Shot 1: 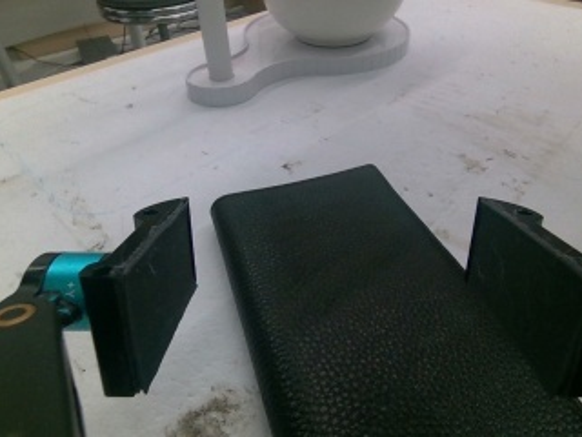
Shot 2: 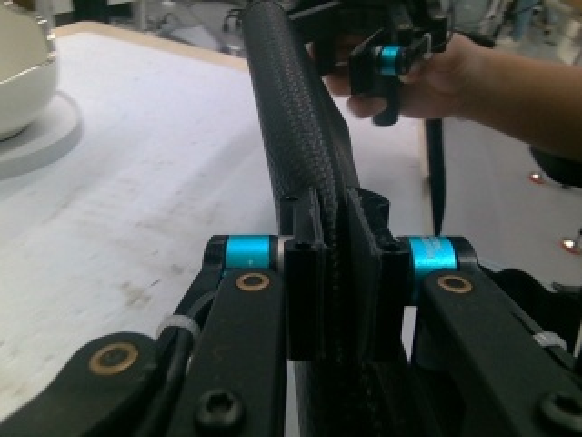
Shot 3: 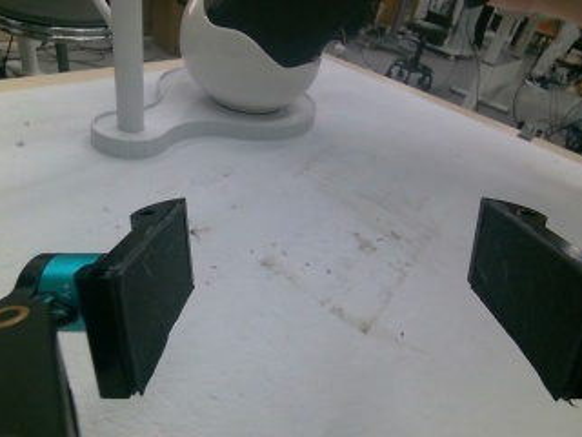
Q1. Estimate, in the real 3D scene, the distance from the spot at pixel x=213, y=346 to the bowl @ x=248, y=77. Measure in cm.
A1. 23.9 centimeters

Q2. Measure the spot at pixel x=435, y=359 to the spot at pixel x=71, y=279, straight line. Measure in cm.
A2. 18.7 centimeters

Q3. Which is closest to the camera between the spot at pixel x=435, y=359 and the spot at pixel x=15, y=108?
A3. the spot at pixel x=435, y=359

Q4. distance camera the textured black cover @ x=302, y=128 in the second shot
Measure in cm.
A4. 14.4 centimeters

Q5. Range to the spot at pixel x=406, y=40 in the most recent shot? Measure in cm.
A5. 345.6 centimeters

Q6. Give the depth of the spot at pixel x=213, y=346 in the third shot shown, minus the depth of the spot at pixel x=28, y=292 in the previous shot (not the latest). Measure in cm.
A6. -3.5 centimeters

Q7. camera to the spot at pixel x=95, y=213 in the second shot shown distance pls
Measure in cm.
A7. 28.2 centimeters

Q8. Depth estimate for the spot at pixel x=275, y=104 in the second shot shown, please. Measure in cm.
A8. 15.5 centimeters

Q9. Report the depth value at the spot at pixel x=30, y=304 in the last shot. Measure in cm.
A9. 6.6 centimeters

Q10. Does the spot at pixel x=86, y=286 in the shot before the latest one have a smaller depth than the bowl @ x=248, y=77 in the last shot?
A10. yes

